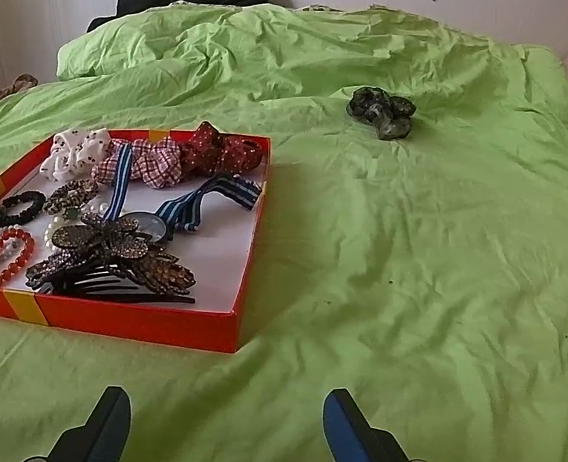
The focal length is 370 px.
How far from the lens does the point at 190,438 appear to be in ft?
0.459

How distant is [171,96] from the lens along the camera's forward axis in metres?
0.581

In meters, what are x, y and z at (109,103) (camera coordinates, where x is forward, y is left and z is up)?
(0.536, 0.272, 0.220)

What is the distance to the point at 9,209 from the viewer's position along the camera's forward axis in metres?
0.287

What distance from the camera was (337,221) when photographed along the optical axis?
1.013 ft

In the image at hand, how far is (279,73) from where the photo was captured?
1.958ft

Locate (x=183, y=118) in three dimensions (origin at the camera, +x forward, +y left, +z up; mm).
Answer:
(519, 141, 169)

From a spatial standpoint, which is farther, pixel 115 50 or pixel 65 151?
pixel 115 50

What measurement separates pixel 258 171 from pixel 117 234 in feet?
0.652

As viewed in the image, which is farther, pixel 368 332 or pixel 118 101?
pixel 118 101

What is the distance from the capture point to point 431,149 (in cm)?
48.8

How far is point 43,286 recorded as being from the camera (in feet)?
0.590

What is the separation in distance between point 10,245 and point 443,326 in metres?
0.326

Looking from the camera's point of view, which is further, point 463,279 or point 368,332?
point 463,279

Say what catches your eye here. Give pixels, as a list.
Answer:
- watch (145, 224)

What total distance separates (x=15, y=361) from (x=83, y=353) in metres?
0.043

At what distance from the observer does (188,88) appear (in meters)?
0.593

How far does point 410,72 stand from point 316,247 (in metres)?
0.466
